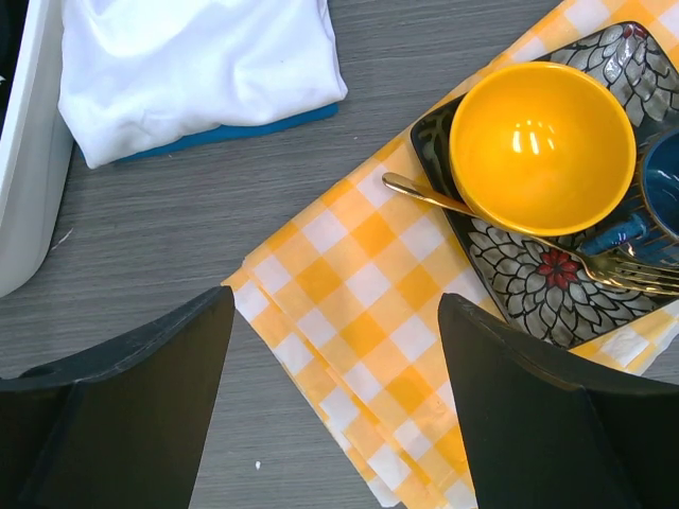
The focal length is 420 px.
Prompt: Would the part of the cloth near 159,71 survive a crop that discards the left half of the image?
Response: no

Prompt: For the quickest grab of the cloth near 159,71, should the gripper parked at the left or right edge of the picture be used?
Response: left

